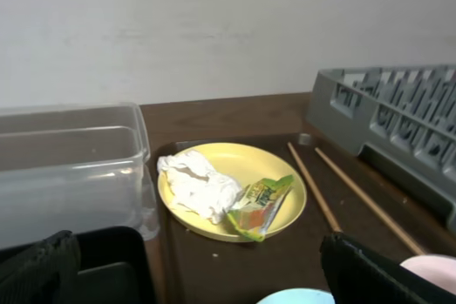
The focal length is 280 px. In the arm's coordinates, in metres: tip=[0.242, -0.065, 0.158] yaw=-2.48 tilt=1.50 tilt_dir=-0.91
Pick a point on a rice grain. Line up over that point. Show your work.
Rice grain: at (215, 255)
Going straight down, the gripper lands: below the image
Error right in the image ≈ 0.026 m
Error up in the image ≈ 0.128 m
Image right, in the arm's axes = (cos(yaw), sin(yaw)) = (cos(-2.48), sin(-2.48)) = (-0.789, -0.614)
Image up, in the arm's axes = (-sin(yaw), cos(yaw)) = (0.614, -0.789)
Move = error right × image right + error up × image up = 0.026 × (-0.789, -0.614) + 0.128 × (0.614, -0.789) = (0.058, -0.117) m
Goal = tip + move = (0.242, -0.065) + (0.058, -0.117) = (0.300, -0.182) m
Distance to move = √(0.058² + (-0.117)²) = 0.131 m
Lined up to begin with (within 0.02 m)? 0.131 ≥ 0.02, so no
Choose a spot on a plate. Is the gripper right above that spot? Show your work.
Plate: at (268, 168)
Going straight down, the gripper lands: below the image
Error right in the image ≈ 0.107 m
Error up in the image ≈ 0.269 m
Image right, in the arm's axes = (cos(yaw), sin(yaw)) = (cos(-2.48), sin(-2.48)) = (-0.789, -0.614)
Image up, in the arm's axes = (-sin(yaw), cos(yaw)) = (0.614, -0.789)
Move = error right × image right + error up × image up = 0.107 × (-0.789, -0.614) + 0.269 × (0.614, -0.789) = (0.081, -0.278) m
Goal = tip + move = (0.242, -0.065) + (0.081, -0.278) = (0.323, -0.343) m
Distance to move = √(0.081² + (-0.278)²) = 0.290 m
Lined up (within 0.02 m)? 0.290 ≥ 0.02, so no
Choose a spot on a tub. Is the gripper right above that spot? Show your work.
Tub: at (23, 172)
Going straight down, the gripper lands: below the image
Error right in the image ≈ -0.218 m
Error up in the image ≈ 0.227 m
Image right, in the arm's axes = (cos(yaw), sin(yaw)) = (cos(-2.48), sin(-2.48)) = (-0.789, -0.614)
Image up, in the arm's axes = (-sin(yaw), cos(yaw)) = (0.614, -0.789)
Move = error right × image right + error up × image up = -0.218 × (-0.789, -0.614) + 0.227 × (0.614, -0.789) = (0.311, -0.045) m
Goal = tip + move = (0.242, -0.065) + (0.311, -0.045) = (0.553, -0.110) m
Distance to move = √(0.311² + (-0.045)²) = 0.314 m
Lined up (within 0.02 m)? 0.314 ≥ 0.02, so no
